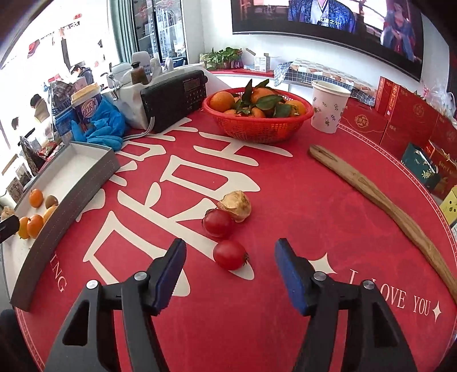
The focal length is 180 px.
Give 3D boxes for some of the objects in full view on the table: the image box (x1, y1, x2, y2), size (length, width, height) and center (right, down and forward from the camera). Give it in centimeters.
red cherry tomato: [213, 240, 249, 271]; [2.2, 2.0, 2.1]; [0.1, 5.3, 12.3] cm
red cherry tomato: [202, 209, 235, 238]; [2.3, 2.0, 2.0]; [-0.8, 3.4, 14.4] cm
brown dried fruit: [217, 191, 252, 223]; [2.4, 2.2, 2.4]; [0.7, 2.1, 15.3] cm

